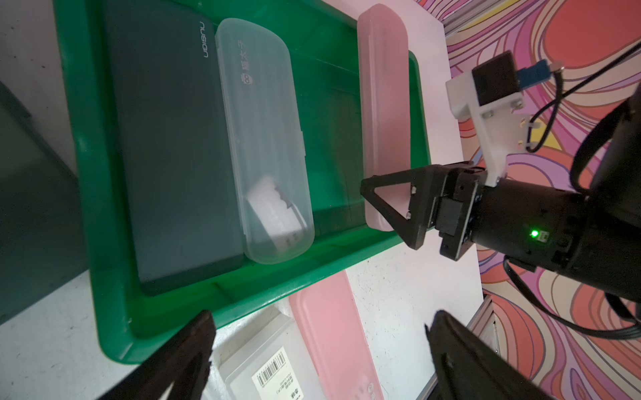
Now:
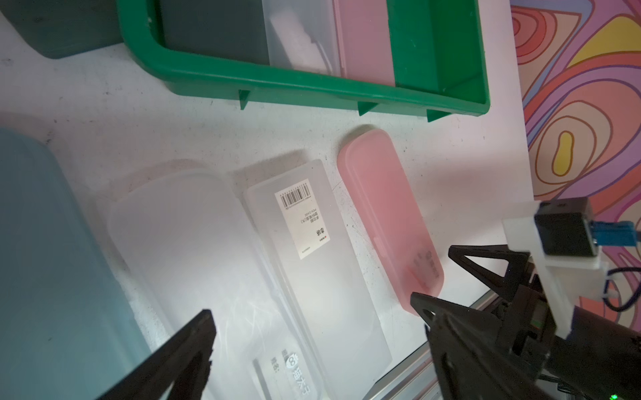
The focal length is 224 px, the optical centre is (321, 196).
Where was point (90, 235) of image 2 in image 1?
out of view
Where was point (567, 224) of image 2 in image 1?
moved
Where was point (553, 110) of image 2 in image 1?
hidden
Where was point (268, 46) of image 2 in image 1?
[244, 231]
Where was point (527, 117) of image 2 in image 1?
hidden
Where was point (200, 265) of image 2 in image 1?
out of view
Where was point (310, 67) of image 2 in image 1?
[286, 232]
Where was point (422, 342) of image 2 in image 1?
out of view
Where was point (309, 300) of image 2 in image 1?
out of view
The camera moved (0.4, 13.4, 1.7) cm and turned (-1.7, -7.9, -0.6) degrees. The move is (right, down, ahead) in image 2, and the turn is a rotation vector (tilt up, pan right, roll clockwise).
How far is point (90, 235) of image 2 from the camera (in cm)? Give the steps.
In image 1: out of view, so can't triangulate
Estimated depth ≈ 13.5 cm
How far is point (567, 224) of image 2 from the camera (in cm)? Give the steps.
In image 1: it moved, so can't triangulate
Estimated depth ≈ 15.6 cm
